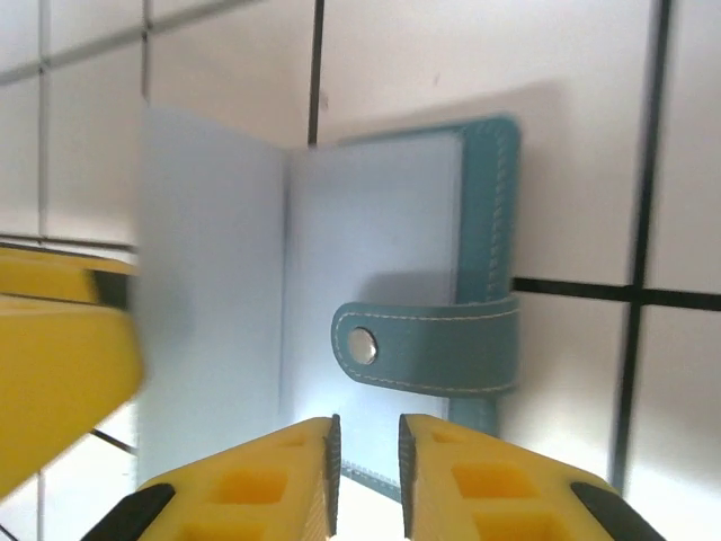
The distance from the camera to the strap at pixel (438, 346) is 4.1 inches.
The point at (183, 192) lies at roughly 4.4 inches from the camera.
The depth of the point at (172, 64) is 7.6 inches.
The point at (353, 251) sits 5.4 inches from the camera.
The camera's distance to the point at (323, 80) comes out to 5.9 inches.
